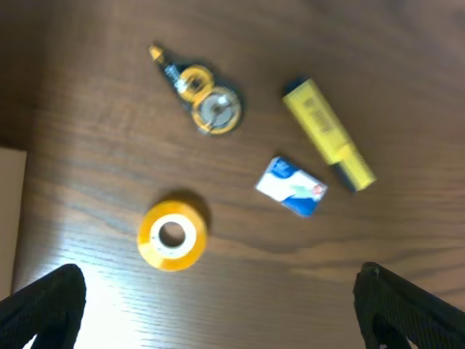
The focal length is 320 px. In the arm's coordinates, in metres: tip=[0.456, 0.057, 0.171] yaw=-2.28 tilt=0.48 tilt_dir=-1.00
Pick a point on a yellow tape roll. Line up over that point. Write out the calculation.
Yellow tape roll: pixel (170, 236)
Where the gripper would land: (187, 221)
Gap right in the image: about -0.014 m
Gap up in the image: about -0.015 m
Image right, in the arm's axes = (cos(yaw), sin(yaw)) = (cos(-2.28), sin(-2.28)) = (-0.651, -0.759)
Image up, in the arm's axes = (-sin(yaw), cos(yaw)) = (0.759, -0.651)
Move = gap right * image right + gap up * image up = -0.014 * (-0.651, -0.759) + (-0.015) * (0.759, -0.651) = (-0.002, 0.020) m
Target = tip + move = (0.456, 0.057) + (-0.002, 0.020) = (0.454, 0.077) m
Distance to move = sqrt((-0.002)^2 + 0.020^2) = 0.02010 m
Lined up before moving (within 0.02 m)? 0.02010 >= 0.02, so no
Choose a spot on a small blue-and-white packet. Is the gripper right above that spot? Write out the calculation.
Small blue-and-white packet: pixel (293, 186)
Where the gripper would land: (187, 221)
Gap right in the image: about 0.089 m
Gap up in the image: about 0.029 m
Image right, in the arm's axes = (cos(yaw), sin(yaw)) = (cos(-2.28), sin(-2.28)) = (-0.651, -0.759)
Image up, in the arm's axes = (-sin(yaw), cos(yaw)) = (0.759, -0.651)
Move = gap right * image right + gap up * image up = 0.089 * (-0.651, -0.759) + 0.029 * (0.759, -0.651) = (-0.036, -0.086) m
Target = tip + move = (0.456, 0.057) + (-0.036, -0.086) = (0.420, -0.029) m
Distance to move = sqrt((-0.036)^2 + (-0.086)^2) = 0.093 m
Lined up (within 0.02 m)? 0.093 >= 0.02, so no
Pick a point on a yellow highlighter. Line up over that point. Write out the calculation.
Yellow highlighter: pixel (326, 135)
Where the gripper would land: (187, 221)
Gap right in the image: about 0.120 m
Gap up in the image: about 0.074 m
Image right, in the arm's axes = (cos(yaw), sin(yaw)) = (cos(-2.28), sin(-2.28)) = (-0.651, -0.759)
Image up, in the arm's axes = (-sin(yaw), cos(yaw)) = (0.759, -0.651)
Move = gap right * image right + gap up * image up = 0.120 * (-0.651, -0.759) + 0.074 * (0.759, -0.651) = (-0.022, -0.139) m
Target = tip + move = (0.456, 0.057) + (-0.022, -0.139) = (0.434, -0.082) m
Distance to move = sqrt((-0.022)^2 + (-0.139)^2) = 0.141 m
Lined up before moving (within 0.02 m)? 0.141 >= 0.02, so no
